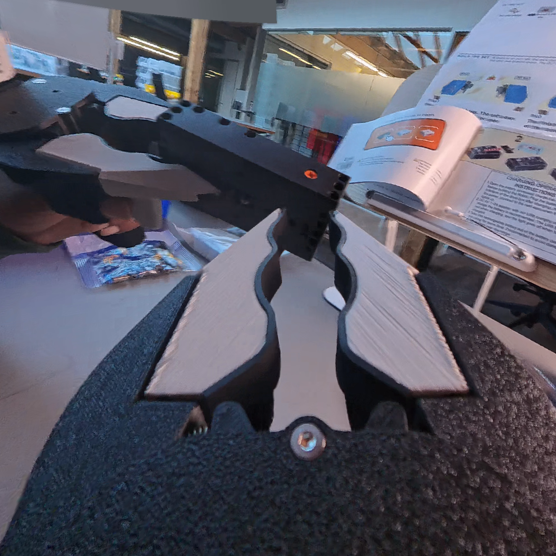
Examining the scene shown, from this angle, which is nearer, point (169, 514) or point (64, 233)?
point (169, 514)

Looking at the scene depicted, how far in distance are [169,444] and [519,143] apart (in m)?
0.415

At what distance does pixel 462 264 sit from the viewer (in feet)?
10.190

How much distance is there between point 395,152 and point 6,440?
0.404m

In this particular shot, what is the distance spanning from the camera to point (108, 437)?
6.3 centimetres

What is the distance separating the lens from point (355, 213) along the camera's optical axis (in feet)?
13.837

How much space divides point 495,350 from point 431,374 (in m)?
0.018

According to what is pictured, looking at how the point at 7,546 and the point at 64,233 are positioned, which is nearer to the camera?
the point at 7,546

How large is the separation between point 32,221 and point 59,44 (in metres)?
2.463

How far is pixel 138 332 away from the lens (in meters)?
0.082

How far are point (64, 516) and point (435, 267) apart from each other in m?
3.182

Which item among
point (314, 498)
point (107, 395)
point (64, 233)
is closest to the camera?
point (314, 498)

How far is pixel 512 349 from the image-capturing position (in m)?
0.442

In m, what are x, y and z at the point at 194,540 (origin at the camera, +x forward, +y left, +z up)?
(0.047, 0.011, -0.035)

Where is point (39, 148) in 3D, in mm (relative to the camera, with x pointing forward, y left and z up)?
(178, 129, 73)

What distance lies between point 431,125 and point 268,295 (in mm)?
339

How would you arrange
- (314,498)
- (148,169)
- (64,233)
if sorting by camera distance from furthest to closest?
(64,233) → (148,169) → (314,498)

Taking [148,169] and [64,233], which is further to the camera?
[64,233]

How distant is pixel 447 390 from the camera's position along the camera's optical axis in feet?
0.208

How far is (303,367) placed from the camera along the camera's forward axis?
0.329m

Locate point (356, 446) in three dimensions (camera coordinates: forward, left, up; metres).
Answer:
(0.054, -0.013, -0.027)

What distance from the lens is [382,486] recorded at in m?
0.049

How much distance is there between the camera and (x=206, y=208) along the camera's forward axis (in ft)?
0.638
